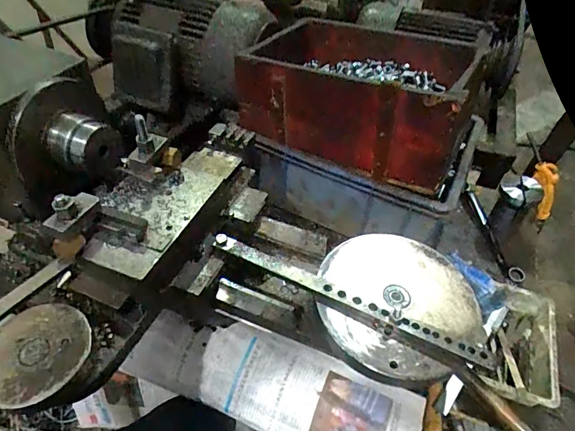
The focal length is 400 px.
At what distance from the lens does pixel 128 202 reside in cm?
47.3

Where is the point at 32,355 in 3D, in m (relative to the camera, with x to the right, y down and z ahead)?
(-0.237, 0.131, 0.366)

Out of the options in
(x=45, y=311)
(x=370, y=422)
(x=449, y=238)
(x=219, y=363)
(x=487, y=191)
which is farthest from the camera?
(x=487, y=191)

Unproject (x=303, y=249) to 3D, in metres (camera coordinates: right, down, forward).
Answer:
(0.021, 0.046, 0.547)

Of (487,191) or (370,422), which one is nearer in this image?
(370,422)

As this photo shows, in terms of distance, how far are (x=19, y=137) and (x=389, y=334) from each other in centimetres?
49.5

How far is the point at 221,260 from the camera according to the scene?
1.591ft

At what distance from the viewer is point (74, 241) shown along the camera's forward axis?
400 mm

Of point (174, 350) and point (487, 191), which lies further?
point (487, 191)

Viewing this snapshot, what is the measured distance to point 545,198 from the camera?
0.805 metres

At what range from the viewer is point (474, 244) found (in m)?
0.727

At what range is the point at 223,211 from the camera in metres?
0.538

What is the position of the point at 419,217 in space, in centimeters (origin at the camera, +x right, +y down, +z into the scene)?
(20.2, 0.3, 61.3)

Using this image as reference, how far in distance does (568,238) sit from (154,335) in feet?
7.334

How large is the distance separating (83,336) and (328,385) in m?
0.285

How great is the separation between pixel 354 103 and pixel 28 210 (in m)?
0.495

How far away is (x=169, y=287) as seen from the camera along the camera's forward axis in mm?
456

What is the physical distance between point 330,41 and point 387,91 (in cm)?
26.3

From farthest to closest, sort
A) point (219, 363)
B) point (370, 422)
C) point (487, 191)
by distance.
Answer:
1. point (487, 191)
2. point (219, 363)
3. point (370, 422)

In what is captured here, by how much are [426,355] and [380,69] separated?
50.8 cm

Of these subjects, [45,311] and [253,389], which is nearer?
[45,311]

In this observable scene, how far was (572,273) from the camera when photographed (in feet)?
6.663

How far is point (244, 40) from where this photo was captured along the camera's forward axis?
73.4cm
